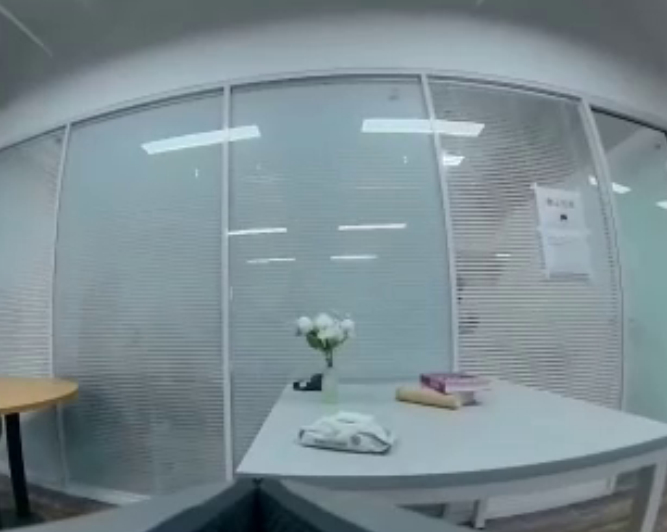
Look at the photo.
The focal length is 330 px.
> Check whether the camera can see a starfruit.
no
> What distance separates pixel x=9, y=307 from the camera (meters)?
about 1.48 m
